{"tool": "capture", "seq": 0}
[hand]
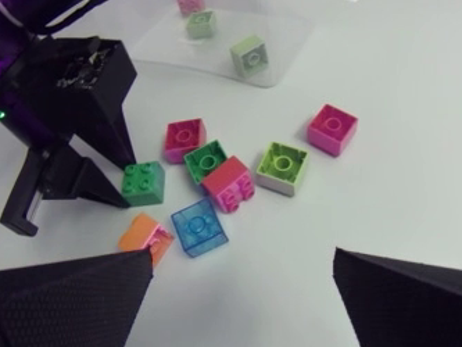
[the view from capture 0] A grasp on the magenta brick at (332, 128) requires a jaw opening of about 3.5 cm.
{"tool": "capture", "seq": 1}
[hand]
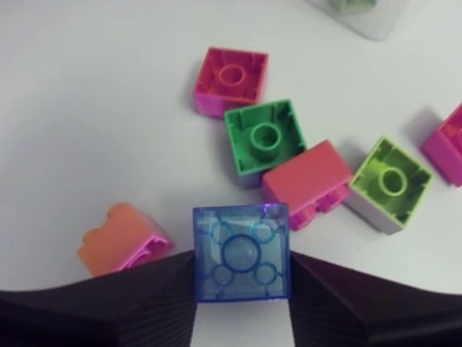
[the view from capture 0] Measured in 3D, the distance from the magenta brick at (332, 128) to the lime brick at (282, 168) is 5.7 cm.
